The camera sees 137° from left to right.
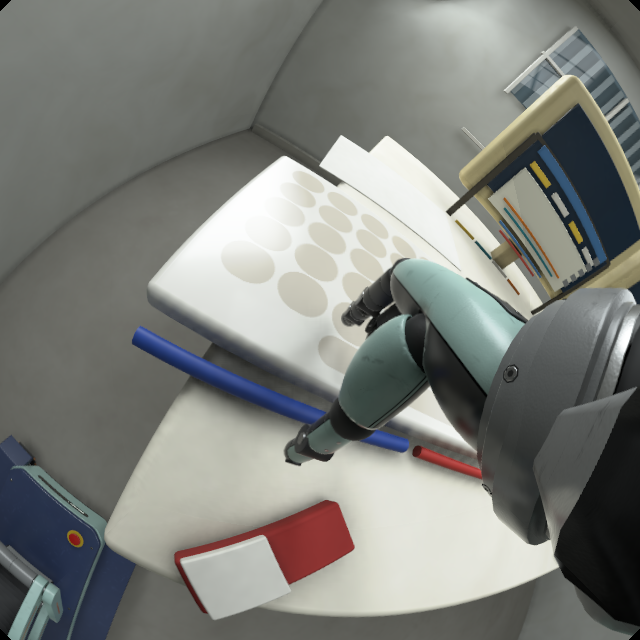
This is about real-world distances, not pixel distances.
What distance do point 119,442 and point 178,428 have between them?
76.6cm

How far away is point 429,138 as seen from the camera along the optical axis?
1.487 metres

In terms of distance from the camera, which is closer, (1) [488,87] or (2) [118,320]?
(2) [118,320]

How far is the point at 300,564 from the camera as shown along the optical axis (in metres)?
0.134

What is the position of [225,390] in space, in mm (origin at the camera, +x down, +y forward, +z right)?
(52, 184, -69)

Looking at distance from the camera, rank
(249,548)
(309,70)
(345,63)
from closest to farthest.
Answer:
1. (249,548)
2. (345,63)
3. (309,70)

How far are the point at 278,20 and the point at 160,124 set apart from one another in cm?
97.9

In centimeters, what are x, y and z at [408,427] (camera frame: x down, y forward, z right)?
(10.5, 23.7, 8.6)

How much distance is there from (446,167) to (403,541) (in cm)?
211.7

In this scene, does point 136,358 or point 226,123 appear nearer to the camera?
point 136,358

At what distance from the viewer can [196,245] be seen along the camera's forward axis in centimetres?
20.4

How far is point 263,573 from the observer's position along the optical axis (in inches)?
4.54

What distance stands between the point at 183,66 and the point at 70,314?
3.912 feet

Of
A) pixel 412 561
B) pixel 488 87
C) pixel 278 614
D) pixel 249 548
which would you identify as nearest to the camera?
pixel 249 548

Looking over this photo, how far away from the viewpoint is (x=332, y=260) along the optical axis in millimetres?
281

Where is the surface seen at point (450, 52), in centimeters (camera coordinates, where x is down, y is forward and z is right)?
(-173.0, 95.4, 84.4)

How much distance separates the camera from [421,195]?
0.654 m

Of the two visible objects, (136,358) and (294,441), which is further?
(136,358)

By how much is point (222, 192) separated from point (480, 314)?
5.112 feet

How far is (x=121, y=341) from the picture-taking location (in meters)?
0.759

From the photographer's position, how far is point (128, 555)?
0.096 meters

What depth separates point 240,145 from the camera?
64.09 inches

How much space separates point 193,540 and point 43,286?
45.04 inches
